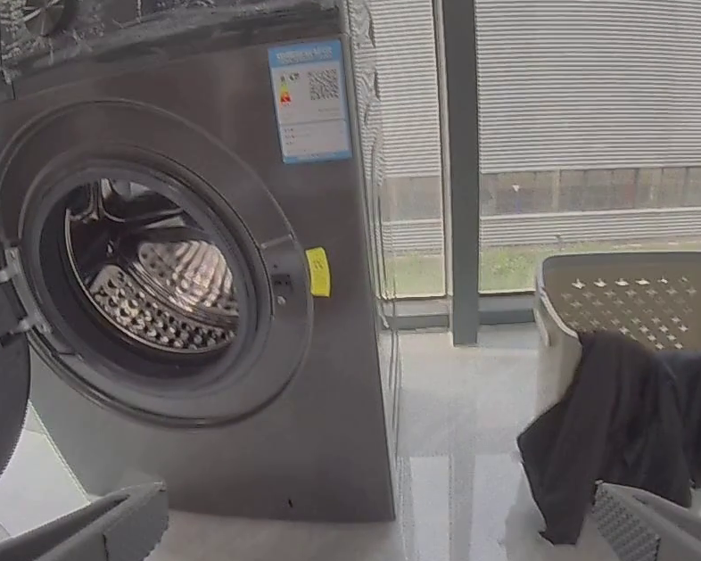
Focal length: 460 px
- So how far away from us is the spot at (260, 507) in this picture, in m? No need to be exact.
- About 0.70 m
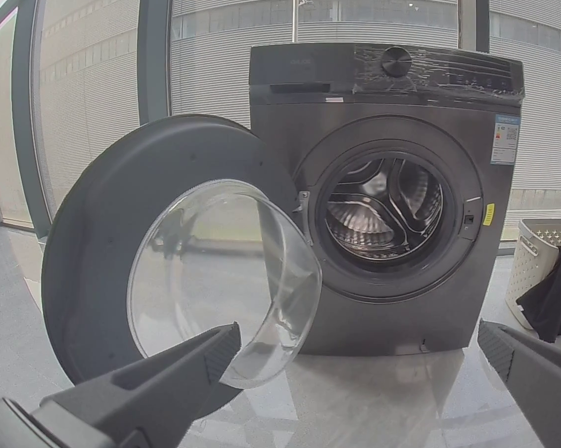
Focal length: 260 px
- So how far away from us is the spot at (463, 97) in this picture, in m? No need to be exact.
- About 0.37 m
